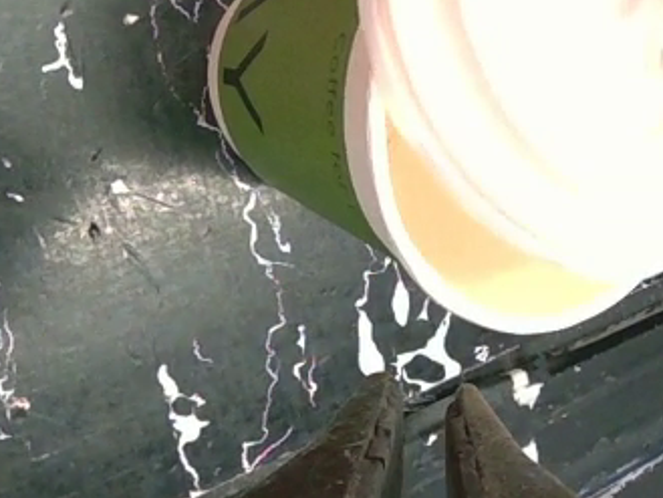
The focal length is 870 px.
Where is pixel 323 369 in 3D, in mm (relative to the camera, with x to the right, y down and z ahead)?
(-2, 39, 282)

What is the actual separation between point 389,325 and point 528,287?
0.136 metres

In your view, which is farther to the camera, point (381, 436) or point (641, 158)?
point (641, 158)

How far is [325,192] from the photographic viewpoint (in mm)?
186

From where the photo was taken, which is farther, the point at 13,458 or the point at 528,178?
the point at 13,458

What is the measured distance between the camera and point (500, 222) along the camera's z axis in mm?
139

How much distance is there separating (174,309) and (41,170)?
5.2cm

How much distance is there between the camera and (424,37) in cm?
13.8

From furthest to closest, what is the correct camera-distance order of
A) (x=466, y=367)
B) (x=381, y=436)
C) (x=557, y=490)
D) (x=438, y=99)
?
(x=466, y=367), (x=438, y=99), (x=381, y=436), (x=557, y=490)

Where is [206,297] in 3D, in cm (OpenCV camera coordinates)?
(-3.5, 1.4, 25.7)

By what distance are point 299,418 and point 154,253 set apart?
0.073m

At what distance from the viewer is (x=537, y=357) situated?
0.330m

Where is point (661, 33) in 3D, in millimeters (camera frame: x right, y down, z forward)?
(59, -38, 151)

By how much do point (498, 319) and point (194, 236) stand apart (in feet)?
0.388

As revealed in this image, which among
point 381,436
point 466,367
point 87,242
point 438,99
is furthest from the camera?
point 466,367

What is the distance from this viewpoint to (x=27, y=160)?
0.227 meters

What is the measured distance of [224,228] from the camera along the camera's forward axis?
0.255 meters

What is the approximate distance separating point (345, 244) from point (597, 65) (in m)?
0.140

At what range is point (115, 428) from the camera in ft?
0.826

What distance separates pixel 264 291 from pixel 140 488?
0.068 metres

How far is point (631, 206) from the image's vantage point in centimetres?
14.4

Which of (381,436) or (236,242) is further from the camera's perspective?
(236,242)

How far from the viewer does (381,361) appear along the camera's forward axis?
29.2cm
